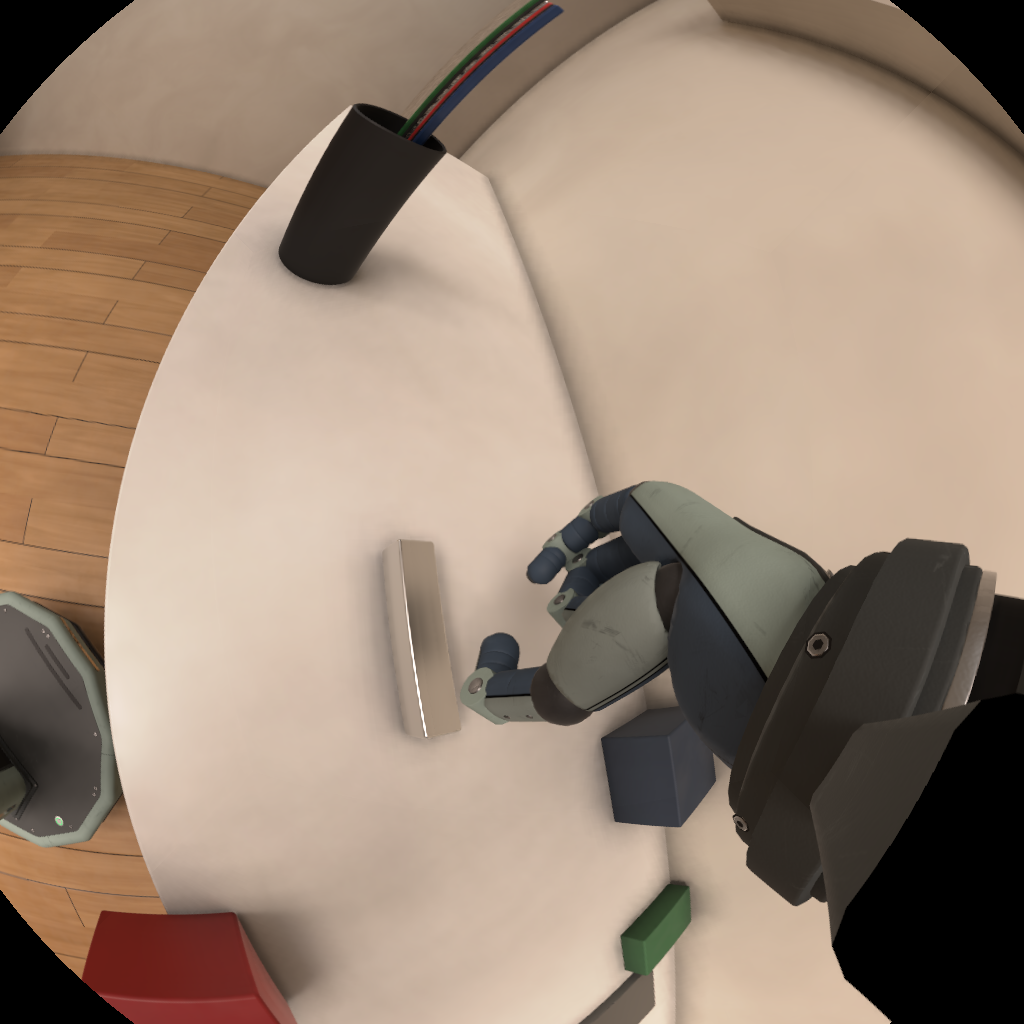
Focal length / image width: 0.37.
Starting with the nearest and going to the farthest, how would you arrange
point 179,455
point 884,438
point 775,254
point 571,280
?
1. point 179,455
2. point 884,438
3. point 775,254
4. point 571,280

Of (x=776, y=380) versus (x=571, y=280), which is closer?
(x=776, y=380)

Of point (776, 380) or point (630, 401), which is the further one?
point (630, 401)

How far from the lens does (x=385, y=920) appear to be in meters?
0.10

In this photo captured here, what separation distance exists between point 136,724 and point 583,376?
0.47m

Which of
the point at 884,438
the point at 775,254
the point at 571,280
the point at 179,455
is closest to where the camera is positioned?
the point at 179,455

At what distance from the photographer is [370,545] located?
0.646 ft

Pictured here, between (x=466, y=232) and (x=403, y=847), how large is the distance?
640 mm

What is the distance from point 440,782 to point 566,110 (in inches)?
42.28

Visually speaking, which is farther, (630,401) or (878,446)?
(630,401)

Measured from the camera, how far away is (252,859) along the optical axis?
0.09 meters

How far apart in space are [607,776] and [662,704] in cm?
9.0

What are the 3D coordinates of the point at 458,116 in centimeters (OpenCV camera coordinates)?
(-15.9, -117.4, 69.4)

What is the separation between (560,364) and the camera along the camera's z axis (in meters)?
0.44

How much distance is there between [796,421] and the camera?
24.3cm

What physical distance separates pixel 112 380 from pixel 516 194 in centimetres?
126.9

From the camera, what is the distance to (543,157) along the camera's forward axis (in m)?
0.53

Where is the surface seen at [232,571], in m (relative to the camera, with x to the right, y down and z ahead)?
(-0.127, 0.027, 0.141)

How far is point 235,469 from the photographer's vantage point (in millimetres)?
156

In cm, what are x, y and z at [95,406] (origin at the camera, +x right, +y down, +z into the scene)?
(-123.8, -31.4, 61.7)

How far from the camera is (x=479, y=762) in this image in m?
0.19

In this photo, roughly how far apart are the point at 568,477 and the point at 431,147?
1.015ft

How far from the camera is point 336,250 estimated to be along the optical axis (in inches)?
8.16
